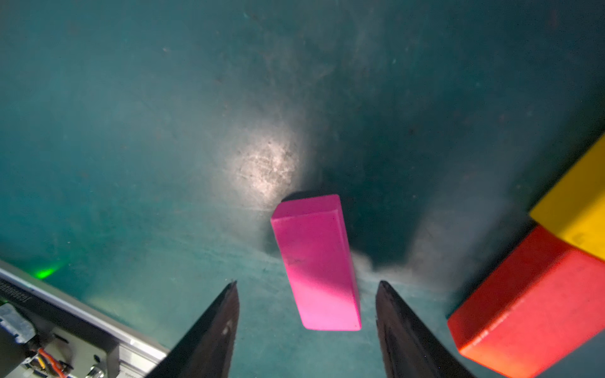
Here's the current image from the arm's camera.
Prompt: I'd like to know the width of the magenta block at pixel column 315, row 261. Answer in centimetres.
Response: 2.9

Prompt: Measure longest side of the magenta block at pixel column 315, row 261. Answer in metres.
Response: 0.062

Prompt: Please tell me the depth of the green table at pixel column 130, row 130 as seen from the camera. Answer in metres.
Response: 0.106

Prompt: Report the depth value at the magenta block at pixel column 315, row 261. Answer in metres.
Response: 0.091

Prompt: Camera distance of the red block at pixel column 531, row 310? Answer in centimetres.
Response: 8.1

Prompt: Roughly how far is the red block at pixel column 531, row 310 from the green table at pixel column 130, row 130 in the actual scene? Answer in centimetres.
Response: 18.8

